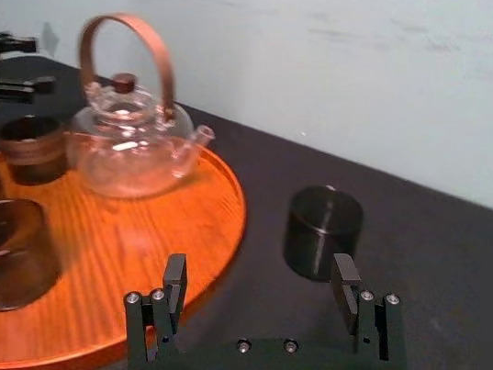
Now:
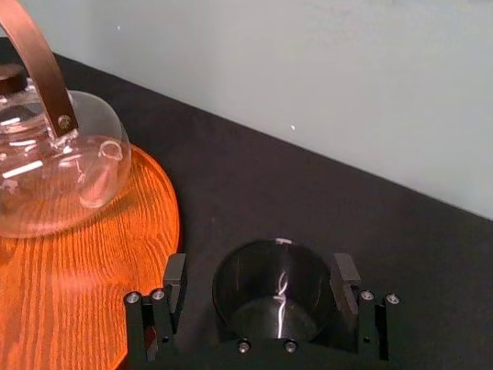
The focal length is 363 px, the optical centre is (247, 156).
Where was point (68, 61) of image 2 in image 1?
[100, 79]
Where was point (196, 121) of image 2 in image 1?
[225, 128]
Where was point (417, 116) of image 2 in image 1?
[395, 122]
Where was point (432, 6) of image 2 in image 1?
[405, 51]
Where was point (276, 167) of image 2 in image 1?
[294, 159]
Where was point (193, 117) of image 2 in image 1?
[222, 125]
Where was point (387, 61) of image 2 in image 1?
[375, 85]
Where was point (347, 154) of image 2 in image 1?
[344, 152]
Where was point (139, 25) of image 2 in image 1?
[178, 52]
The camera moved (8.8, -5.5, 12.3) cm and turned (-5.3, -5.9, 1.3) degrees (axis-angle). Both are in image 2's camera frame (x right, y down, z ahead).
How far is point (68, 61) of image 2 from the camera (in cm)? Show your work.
Same point in image 1: (100, 79)
Lens distortion: small
With the camera's turn undone = (100, 79) rotated by (5.3, 5.9, -1.3) degrees = (137, 49)
Shift in x = 137 - 68 = 69 px
Pixels from centre = 137 - 247 = -110 px
Depth = (focal length * move right - pixels from centre * move ahead) / shift = (363 * 8.8 - (-110) * 12.3) / 69 = (3194.4 - (-1353)) / 69 = 4547.4 / 69 = 65.9 cm
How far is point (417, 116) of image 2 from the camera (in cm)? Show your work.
Same point in image 1: (395, 122)
Lens distortion: small
With the camera's turn undone = (395, 122) rotated by (5.3, 5.9, -1.3) degrees = (442, 81)
Shift in y = 81 - 116 = -35 px
Pixels from centre = 81 - 156 = -75 px
Depth = (focal length * move down - pixels from centre * move ahead) / shift = (363 * (-5.5) - (-75) * 12.3) / (-35) = (-1996.5 - (-922.5)) / (-35) = -1074 / (-35) = 30.7 cm
